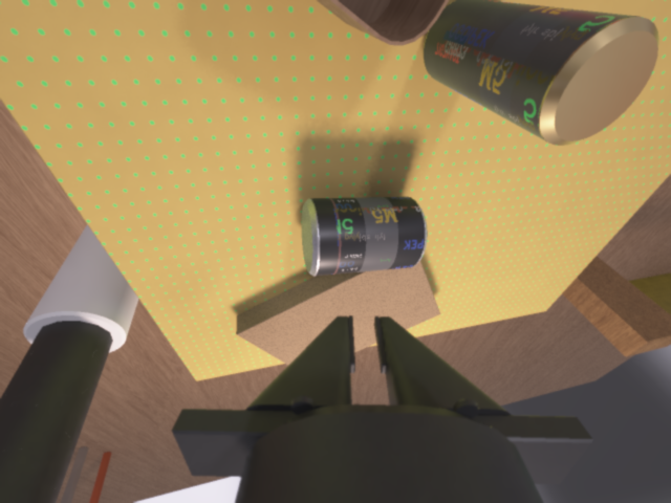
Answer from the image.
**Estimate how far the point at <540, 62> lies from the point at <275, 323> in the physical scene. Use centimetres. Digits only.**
34.5

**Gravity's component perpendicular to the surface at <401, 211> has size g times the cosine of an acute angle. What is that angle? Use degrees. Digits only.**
74

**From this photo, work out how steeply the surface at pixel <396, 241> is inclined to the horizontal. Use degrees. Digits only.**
28

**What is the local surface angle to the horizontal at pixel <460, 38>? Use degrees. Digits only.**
90

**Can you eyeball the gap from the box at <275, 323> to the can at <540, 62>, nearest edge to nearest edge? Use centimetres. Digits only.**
16.2

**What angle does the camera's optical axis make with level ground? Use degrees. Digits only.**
45

